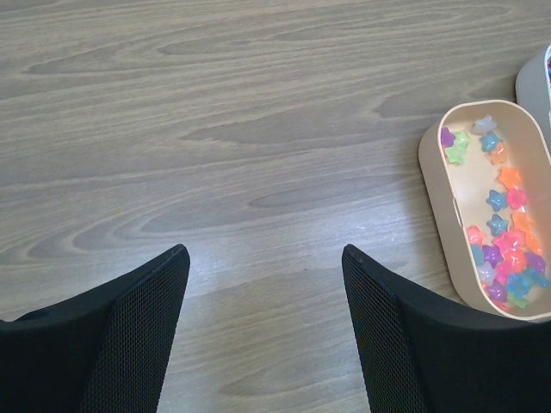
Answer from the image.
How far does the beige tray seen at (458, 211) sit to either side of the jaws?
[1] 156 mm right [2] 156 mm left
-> [1]
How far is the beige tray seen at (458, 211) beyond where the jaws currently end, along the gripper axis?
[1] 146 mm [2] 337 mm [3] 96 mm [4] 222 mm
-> [3]
